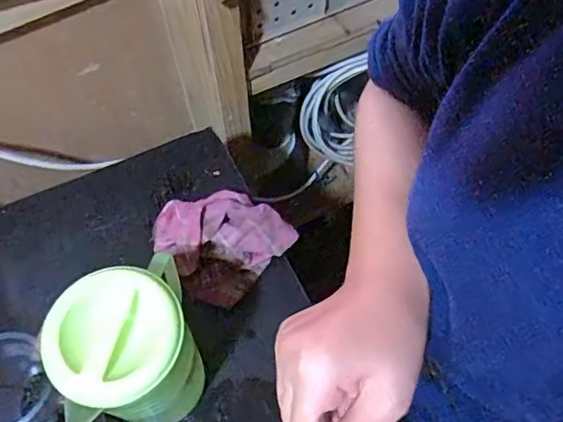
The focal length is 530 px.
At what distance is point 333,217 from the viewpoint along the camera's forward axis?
4.250 ft

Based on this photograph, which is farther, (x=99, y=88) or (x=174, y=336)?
(x=99, y=88)

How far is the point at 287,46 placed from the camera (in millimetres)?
905

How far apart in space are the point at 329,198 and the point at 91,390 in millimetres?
1023

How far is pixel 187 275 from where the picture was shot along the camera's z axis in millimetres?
617

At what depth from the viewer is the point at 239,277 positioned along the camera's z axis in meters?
0.64

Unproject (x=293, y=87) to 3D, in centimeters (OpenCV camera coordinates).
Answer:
(2.4, -24.2, 103.8)

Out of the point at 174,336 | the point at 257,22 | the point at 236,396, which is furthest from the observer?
the point at 257,22

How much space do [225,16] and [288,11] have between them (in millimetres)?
171

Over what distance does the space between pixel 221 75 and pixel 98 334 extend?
0.50 metres

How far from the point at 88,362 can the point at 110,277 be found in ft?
0.22

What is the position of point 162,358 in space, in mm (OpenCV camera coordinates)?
(-92, 115, 413)

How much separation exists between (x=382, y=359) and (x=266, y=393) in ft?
1.18

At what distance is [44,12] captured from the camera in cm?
62.1

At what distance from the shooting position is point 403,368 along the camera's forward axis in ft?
0.89

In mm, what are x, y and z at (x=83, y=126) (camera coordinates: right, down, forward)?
(-302, -129, 810)

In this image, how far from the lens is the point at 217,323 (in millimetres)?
625

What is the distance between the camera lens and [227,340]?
2.040 feet

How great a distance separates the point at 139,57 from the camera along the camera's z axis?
2.527ft

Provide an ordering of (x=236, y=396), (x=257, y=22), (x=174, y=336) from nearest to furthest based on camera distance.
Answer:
(x=174, y=336)
(x=236, y=396)
(x=257, y=22)

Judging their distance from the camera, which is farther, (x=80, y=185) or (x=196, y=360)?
(x=80, y=185)
